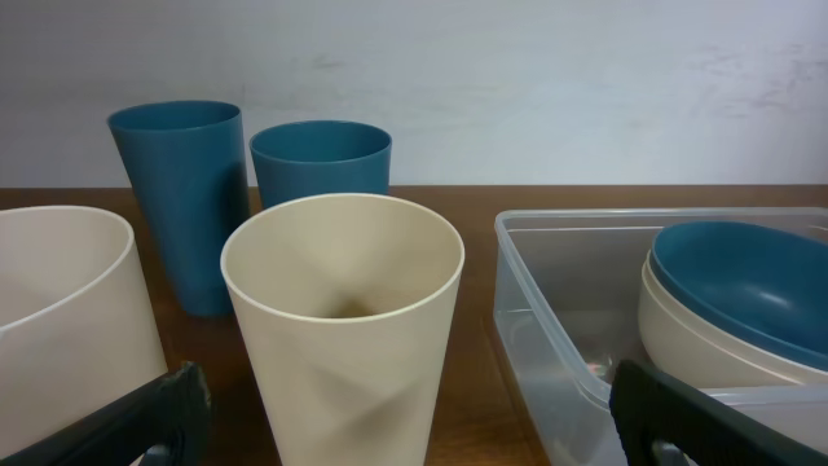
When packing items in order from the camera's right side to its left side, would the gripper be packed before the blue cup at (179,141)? Yes.
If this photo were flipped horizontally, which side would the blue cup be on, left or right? Right.
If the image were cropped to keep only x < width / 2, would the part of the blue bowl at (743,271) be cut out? Yes.
